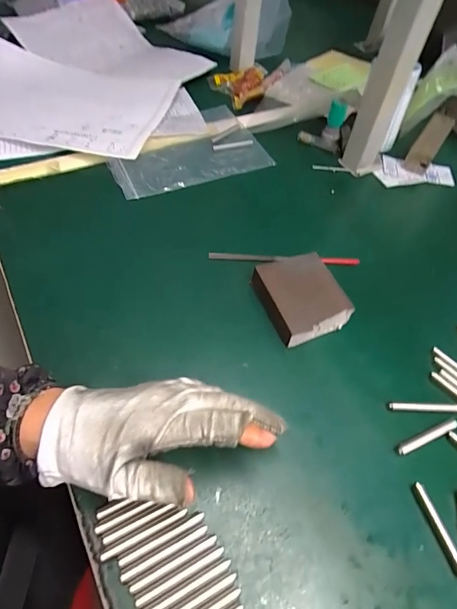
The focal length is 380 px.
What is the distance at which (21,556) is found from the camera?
344 mm

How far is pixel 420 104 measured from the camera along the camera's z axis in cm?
58.1

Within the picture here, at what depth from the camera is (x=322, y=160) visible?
21.08 inches

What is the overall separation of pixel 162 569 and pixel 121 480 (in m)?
0.072

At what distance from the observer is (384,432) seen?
1.021 feet

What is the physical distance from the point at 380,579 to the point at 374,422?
0.352ft

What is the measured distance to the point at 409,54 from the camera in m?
0.416

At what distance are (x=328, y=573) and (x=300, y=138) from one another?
51.7 centimetres

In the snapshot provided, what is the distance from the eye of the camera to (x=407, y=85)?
46.4 cm

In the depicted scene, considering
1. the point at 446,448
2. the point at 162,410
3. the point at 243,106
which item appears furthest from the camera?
the point at 243,106

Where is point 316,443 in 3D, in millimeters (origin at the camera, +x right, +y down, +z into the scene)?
(69, 109, 302)

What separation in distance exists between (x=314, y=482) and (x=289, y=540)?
43 mm

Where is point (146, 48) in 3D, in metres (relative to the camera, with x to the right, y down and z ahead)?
(-0.161, -0.506, 0.758)

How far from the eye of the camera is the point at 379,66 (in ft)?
1.500

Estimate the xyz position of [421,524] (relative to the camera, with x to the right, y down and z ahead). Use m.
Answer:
(0.137, 0.157, 0.273)

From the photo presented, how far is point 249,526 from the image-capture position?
0.265 metres

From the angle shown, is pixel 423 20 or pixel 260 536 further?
pixel 423 20

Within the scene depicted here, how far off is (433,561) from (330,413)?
11.5 centimetres

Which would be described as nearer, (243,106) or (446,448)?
(446,448)

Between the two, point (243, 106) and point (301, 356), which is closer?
point (301, 356)

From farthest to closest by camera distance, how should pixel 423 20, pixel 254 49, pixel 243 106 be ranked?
pixel 254 49, pixel 243 106, pixel 423 20

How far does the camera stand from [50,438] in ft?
0.787

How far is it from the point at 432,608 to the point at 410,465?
0.087 meters
